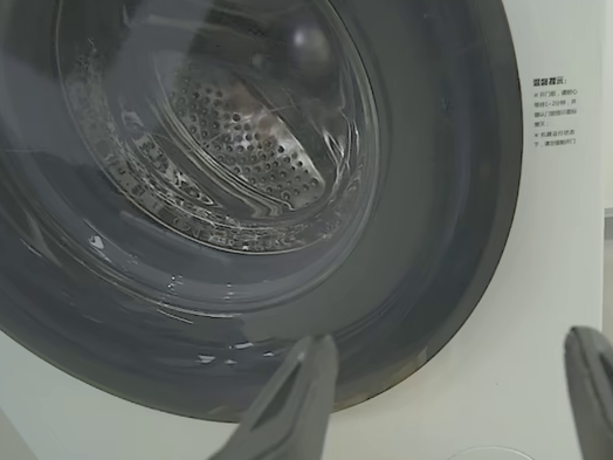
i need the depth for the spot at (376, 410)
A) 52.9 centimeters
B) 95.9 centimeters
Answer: A) 52.9 centimeters
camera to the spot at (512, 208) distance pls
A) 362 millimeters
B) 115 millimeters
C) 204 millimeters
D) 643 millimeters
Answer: A) 362 millimeters
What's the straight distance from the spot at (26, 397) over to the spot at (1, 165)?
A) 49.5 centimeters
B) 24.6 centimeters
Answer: B) 24.6 centimeters
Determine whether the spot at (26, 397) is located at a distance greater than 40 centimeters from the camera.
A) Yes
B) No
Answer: A) Yes
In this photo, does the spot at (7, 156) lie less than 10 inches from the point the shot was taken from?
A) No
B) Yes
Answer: A) No
